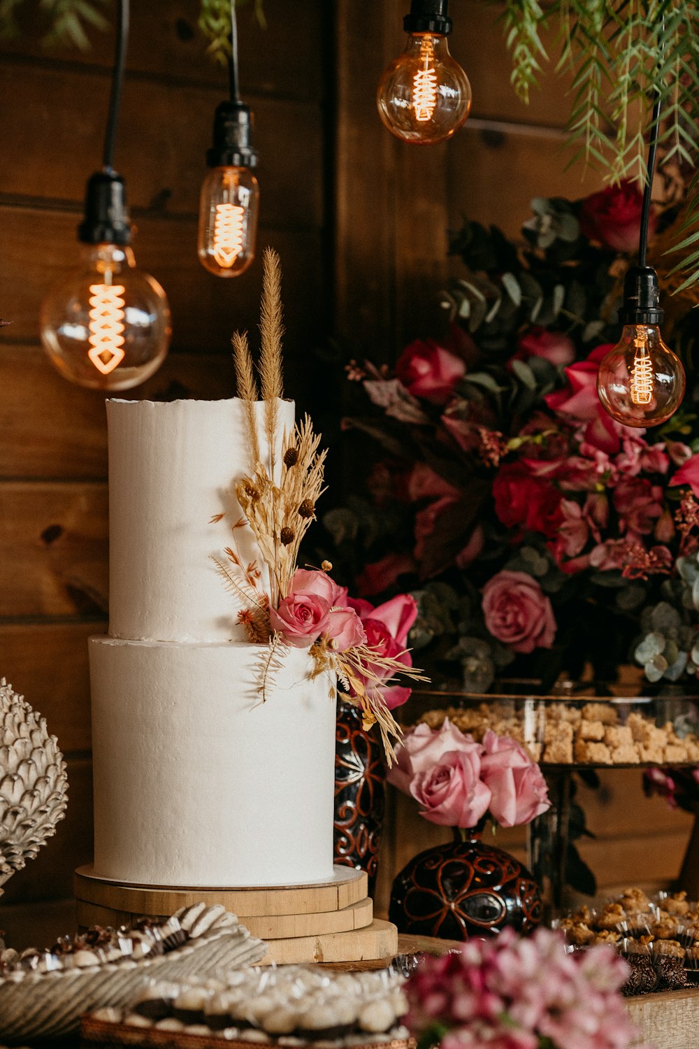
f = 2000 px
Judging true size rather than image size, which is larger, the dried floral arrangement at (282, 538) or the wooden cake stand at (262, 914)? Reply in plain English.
It's the dried floral arrangement.

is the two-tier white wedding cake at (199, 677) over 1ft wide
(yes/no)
No

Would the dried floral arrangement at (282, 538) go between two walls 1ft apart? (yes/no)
Yes

